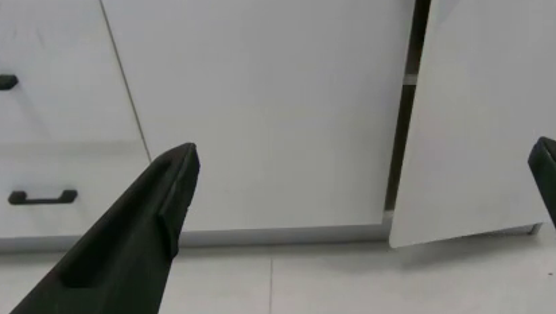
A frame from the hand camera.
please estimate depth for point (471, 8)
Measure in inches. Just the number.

21.8

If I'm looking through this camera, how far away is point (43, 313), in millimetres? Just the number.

78

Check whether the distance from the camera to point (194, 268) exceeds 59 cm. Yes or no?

yes

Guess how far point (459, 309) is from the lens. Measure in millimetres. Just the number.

772

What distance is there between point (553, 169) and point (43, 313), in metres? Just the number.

0.120

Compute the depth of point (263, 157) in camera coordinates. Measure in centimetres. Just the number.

71.6

